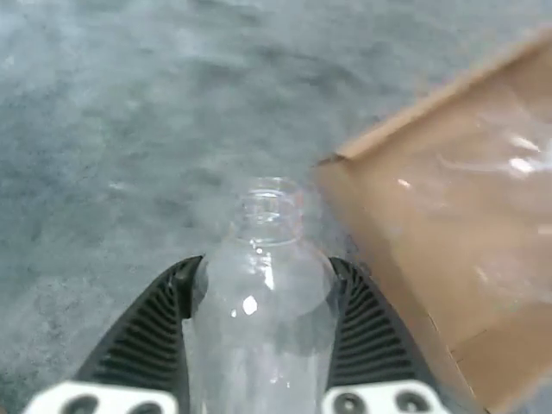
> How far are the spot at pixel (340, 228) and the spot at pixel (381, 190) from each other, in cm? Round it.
4 centimetres
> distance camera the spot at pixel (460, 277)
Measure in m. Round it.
0.25 metres
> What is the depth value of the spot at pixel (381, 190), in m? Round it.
0.24 metres
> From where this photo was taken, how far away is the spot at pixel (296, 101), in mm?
232 millimetres
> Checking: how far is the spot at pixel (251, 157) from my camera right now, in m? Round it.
0.23 metres
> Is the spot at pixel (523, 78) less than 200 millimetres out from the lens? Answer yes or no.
no
